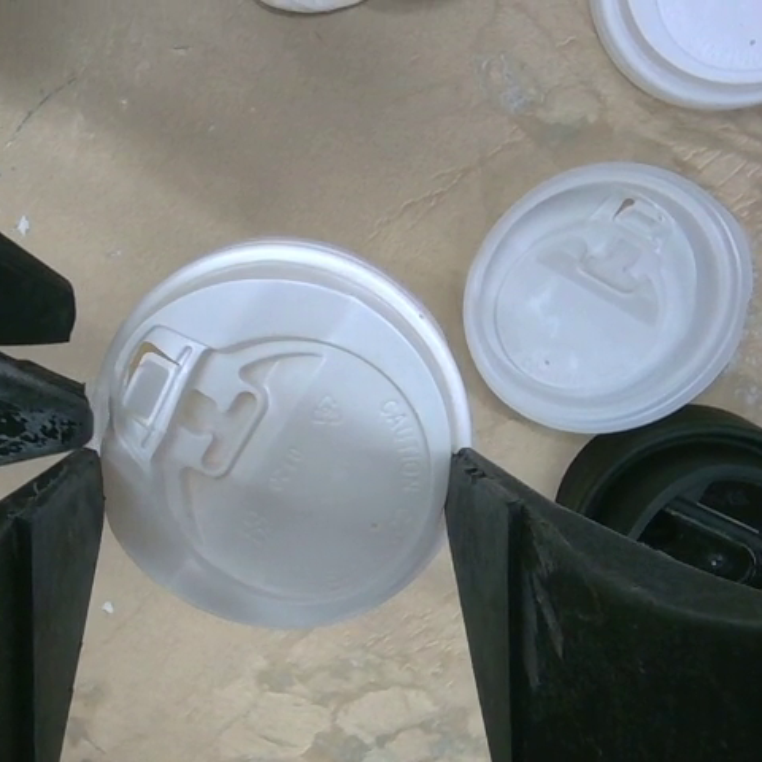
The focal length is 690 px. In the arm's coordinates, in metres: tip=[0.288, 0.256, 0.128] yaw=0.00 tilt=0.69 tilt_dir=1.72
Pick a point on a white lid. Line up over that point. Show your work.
White lid: pixel (281, 396)
Going straight down, the gripper lands at: (275, 462)
Gap right in the picture ≈ 0.002 m
Gap up in the picture ≈ 0.016 m
Picture right, in the arm's axes = (cos(yaw), sin(yaw)) = (cos(0.00), sin(0.00)) = (1.000, 0.000)
Picture up, in the arm's axes = (-sin(yaw), cos(yaw)) = (0.000, 1.000)
Move = gap right · picture right + gap up · picture up = 0.002 · (1.000, 0.000) + 0.016 · (0.000, 1.000) = (0.002, 0.016) m
Goal = tip + move = (0.288, 0.256) + (0.002, 0.016) = (0.290, 0.272) m
Distance to move = √(0.002² + 0.016²) = 0.016 m
Already lined up (within 0.02 m)? 0.016 < 0.02, so yes
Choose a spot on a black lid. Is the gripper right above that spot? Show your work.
Black lid: pixel (692, 483)
Going straight down, the gripper lands at: (275, 462)
Gap right in the picture ≈ 0.125 m
Gap up in the picture ≈ -0.029 m
Picture right, in the arm's axes = (cos(yaw), sin(yaw)) = (cos(0.00), sin(0.00)) = (1.000, 0.000)
Picture up, in the arm's axes = (-sin(yaw), cos(yaw)) = (0.000, 1.000)
Move = gap right · picture right + gap up · picture up = 0.125 · (1.000, 0.000) + (-0.029) · (0.000, 1.000) = (0.125, -0.029) m
Goal = tip + move = (0.288, 0.256) + (0.125, -0.029) = (0.413, 0.227) m
Distance to move = √(0.125² + (-0.029)²) = 0.128 m
Lined up (within 0.02 m)? 0.128 ≥ 0.02, so no
